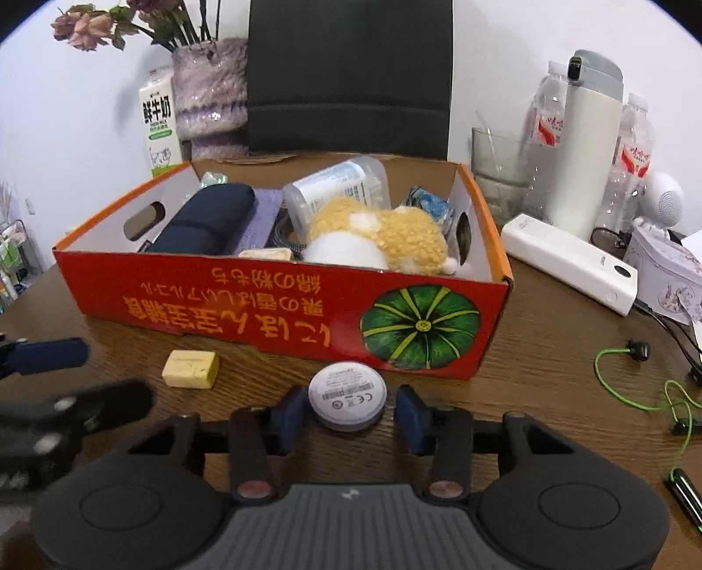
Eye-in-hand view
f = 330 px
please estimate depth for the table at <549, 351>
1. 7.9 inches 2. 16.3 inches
1.

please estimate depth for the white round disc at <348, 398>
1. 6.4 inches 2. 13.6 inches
1.

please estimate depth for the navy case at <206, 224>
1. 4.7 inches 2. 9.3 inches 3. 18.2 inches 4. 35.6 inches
2.

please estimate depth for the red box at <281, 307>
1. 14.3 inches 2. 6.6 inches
2.

